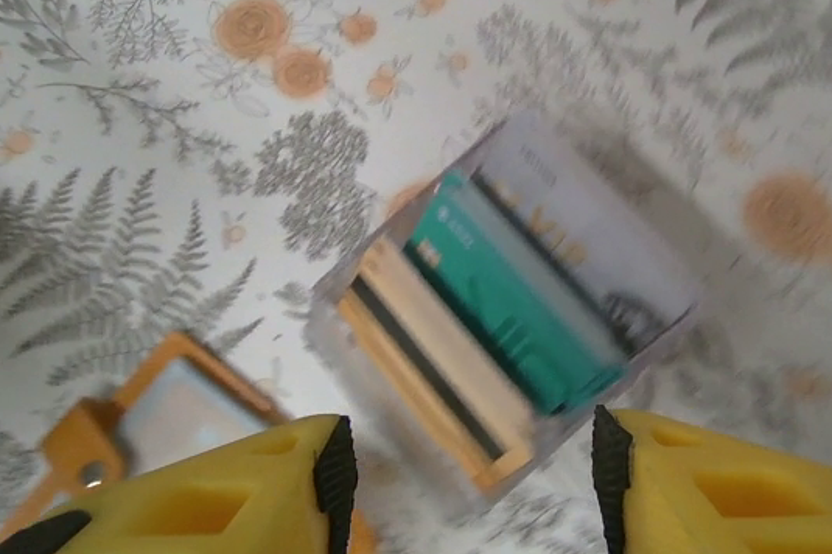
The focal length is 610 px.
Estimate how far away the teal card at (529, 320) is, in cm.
22.1
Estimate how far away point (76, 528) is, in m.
0.061
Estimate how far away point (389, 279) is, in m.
0.227
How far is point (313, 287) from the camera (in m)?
0.278
